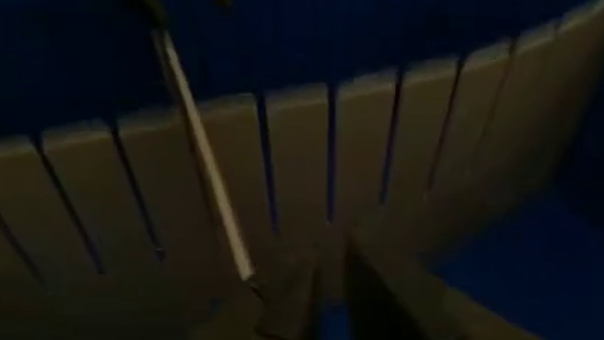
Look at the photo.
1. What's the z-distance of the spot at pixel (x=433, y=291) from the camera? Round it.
3 in
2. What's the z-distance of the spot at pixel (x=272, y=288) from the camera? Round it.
3 in
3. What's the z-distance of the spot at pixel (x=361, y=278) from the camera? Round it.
4 in
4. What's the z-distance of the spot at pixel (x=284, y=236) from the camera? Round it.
11 in
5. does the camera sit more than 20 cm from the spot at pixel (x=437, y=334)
nope
